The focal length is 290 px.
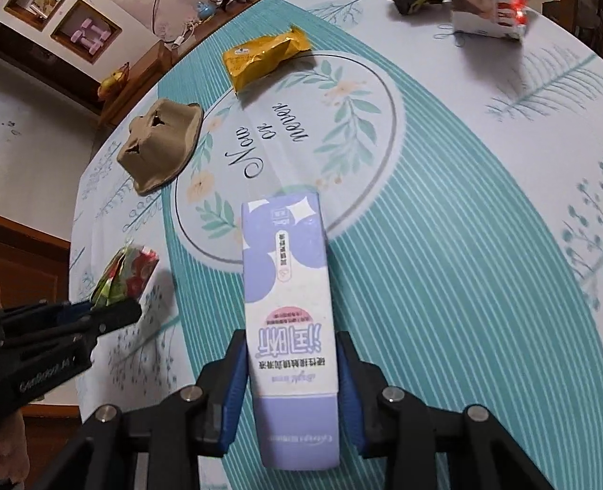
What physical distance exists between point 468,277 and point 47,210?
257.0 centimetres

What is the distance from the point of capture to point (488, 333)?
0.11 metres

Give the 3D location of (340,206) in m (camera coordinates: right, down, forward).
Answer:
(0.022, -0.021, 0.160)

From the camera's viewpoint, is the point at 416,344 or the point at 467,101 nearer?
the point at 416,344

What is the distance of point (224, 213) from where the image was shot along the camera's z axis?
200mm

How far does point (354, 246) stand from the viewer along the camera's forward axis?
149 millimetres

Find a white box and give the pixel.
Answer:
[482,5]

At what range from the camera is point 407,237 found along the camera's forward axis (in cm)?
13.8

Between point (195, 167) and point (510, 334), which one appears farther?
point (195, 167)

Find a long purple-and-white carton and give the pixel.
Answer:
(288, 316)

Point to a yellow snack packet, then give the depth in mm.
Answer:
(264,58), 206 mm

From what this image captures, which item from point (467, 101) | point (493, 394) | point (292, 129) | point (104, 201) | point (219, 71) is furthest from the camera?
point (104, 201)

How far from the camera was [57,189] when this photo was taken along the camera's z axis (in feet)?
5.81

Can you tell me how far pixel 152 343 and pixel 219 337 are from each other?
74 mm

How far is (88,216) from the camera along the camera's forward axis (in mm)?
340

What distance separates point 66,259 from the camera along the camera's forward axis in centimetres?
166.0

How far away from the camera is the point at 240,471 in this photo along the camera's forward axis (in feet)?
0.44

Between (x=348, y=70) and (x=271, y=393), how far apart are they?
0.21 metres

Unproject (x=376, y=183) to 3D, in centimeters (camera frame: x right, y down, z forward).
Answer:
(4.1, -3.4, 15.4)

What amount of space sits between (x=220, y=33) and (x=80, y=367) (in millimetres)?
436
